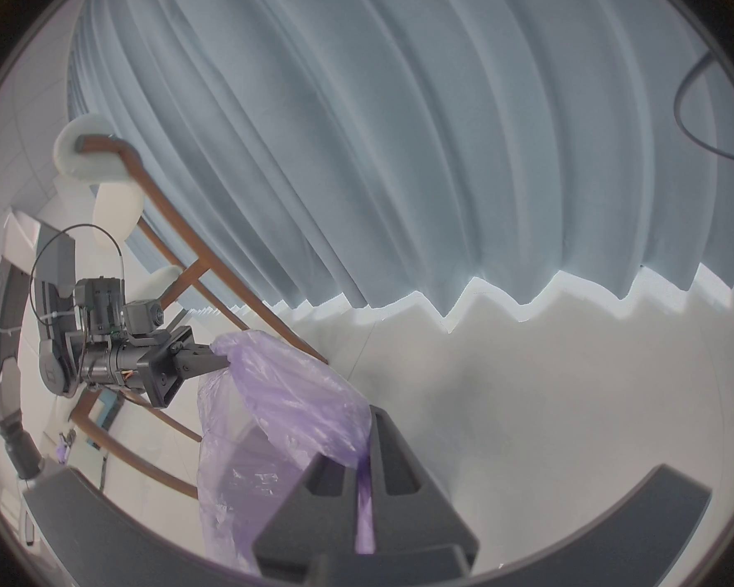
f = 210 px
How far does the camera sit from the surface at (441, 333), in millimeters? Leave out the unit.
469
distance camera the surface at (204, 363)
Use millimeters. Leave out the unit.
171
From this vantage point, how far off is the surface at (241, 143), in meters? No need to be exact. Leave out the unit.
0.43
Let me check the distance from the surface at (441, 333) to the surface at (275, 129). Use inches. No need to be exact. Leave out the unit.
22
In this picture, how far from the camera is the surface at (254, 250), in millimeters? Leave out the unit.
671
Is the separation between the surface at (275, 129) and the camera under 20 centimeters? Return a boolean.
false
